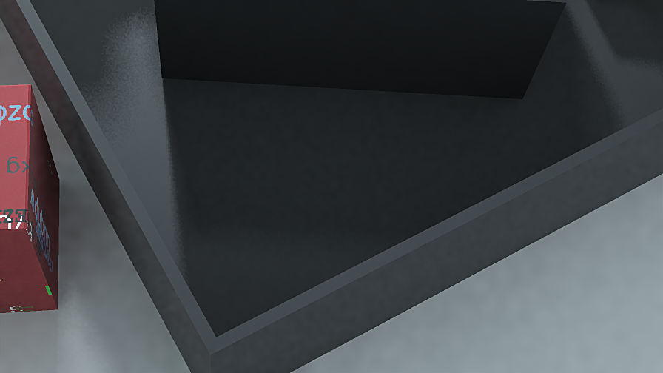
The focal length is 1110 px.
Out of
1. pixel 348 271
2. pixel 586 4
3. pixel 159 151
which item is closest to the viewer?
pixel 348 271

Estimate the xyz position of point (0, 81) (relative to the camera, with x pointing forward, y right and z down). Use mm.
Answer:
(503, -150, -47)

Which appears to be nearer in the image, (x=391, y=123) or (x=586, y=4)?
(x=391, y=123)

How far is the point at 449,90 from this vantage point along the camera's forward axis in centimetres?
51.2

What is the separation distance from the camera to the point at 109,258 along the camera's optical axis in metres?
0.469

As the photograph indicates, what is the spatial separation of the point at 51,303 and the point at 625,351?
239 millimetres

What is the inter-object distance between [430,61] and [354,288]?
13.3 centimetres

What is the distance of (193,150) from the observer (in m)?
0.492

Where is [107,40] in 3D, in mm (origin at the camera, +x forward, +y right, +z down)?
(514, -103, -67)

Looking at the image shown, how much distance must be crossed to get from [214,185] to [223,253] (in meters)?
0.032

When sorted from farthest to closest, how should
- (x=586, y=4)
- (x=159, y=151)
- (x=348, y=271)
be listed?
(x=586, y=4), (x=159, y=151), (x=348, y=271)

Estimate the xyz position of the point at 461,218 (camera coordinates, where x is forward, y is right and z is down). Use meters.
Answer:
(0.407, 0.048, 0.012)

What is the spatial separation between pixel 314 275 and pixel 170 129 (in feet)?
0.309

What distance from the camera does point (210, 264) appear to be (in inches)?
18.44

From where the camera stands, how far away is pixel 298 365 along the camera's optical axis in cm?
45.0

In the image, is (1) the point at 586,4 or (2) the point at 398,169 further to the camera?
(1) the point at 586,4

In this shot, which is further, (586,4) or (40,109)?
(586,4)

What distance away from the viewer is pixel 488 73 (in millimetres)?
498

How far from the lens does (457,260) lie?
1.459ft

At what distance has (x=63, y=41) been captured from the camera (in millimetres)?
511

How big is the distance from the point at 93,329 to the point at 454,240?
153mm

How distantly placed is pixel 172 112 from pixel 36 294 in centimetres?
10.7

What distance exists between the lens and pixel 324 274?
47.0cm
